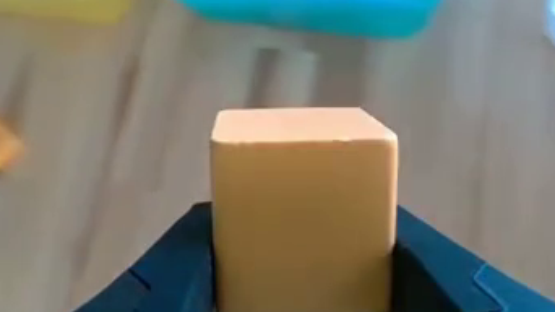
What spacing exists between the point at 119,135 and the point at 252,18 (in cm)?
13.1

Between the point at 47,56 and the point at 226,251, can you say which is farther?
the point at 47,56

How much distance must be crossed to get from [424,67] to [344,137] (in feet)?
0.926

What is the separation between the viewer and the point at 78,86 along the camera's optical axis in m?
0.406

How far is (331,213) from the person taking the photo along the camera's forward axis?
8.6cm

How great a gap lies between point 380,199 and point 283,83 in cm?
28.8

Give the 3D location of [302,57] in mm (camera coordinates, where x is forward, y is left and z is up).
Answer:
(369, -17, 69)

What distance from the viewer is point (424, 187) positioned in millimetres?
331

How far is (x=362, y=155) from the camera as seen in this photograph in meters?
0.084

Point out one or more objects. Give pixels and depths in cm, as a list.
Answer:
- pale orange cube (302, 213): 8.6 cm

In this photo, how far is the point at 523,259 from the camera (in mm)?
309

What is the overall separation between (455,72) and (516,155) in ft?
0.207

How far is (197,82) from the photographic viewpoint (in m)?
0.383

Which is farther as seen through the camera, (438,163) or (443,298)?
(438,163)

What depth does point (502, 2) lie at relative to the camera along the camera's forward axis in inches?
13.64

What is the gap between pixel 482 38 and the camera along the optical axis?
1.128 feet

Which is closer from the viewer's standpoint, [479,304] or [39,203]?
[479,304]

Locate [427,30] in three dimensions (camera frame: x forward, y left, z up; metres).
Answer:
(0.353, -0.099, 0.083)
